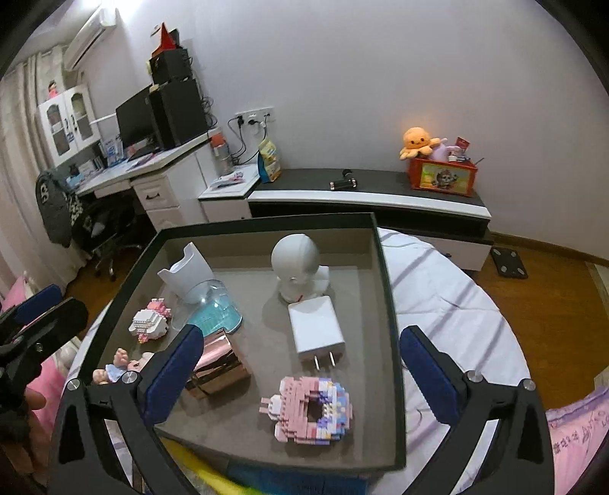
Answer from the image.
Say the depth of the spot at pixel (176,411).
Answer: roughly 15.7 cm
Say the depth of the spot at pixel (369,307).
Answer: roughly 21.8 cm
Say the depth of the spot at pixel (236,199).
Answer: roughly 109.5 cm
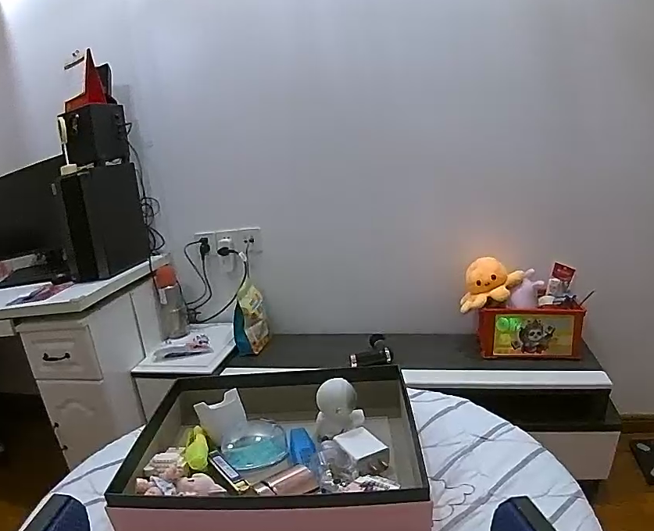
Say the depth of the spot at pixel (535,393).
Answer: roughly 119.0 cm
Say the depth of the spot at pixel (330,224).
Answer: roughly 159.2 cm
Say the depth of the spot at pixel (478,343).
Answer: roughly 148.5 cm
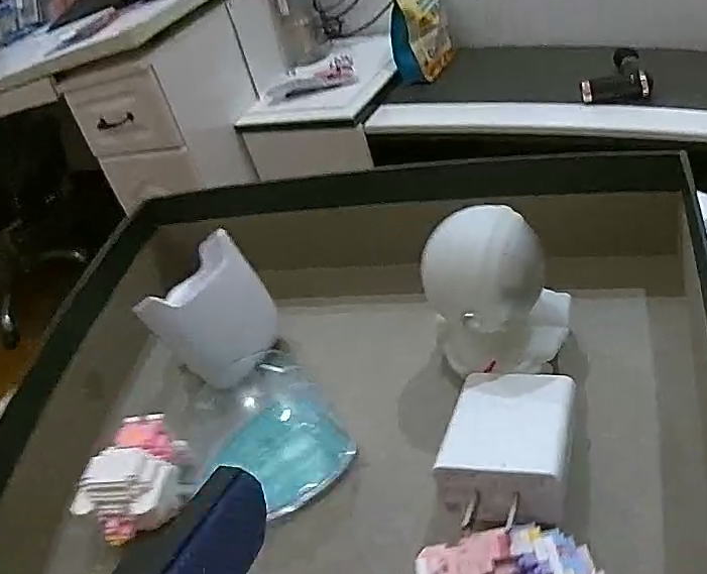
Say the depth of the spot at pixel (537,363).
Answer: roughly 21.1 cm
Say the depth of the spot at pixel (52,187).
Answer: roughly 177.7 cm
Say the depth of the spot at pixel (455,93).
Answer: roughly 114.1 cm
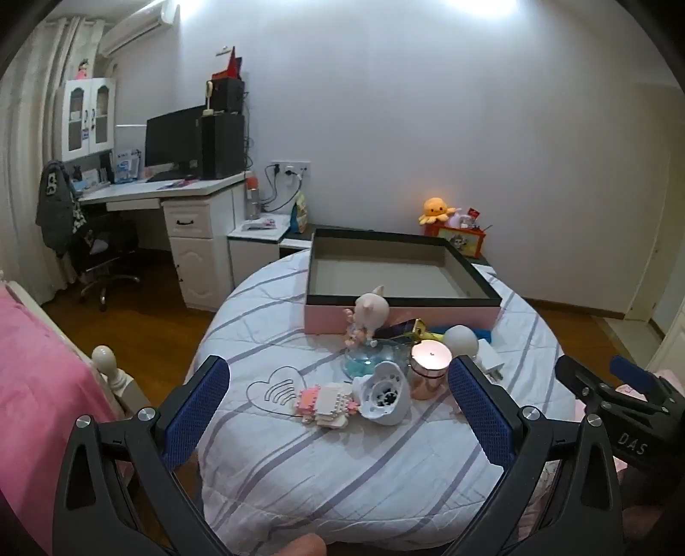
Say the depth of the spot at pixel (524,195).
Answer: roughly 131.8 cm
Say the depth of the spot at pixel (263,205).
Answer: roughly 157.6 cm
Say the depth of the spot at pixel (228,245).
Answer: roughly 133.8 cm
